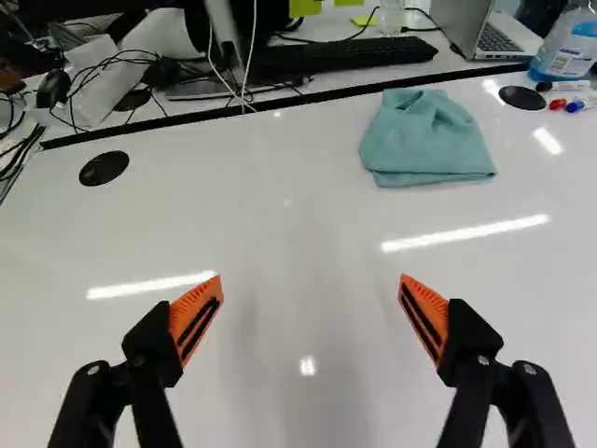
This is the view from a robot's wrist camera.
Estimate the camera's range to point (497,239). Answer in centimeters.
28.6 centimeters
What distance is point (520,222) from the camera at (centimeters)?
29.7 centimeters
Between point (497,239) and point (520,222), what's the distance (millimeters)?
49 millimeters
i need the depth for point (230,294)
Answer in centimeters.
26.9 centimeters
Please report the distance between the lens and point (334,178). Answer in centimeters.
35.7 centimeters
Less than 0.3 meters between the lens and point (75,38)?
no
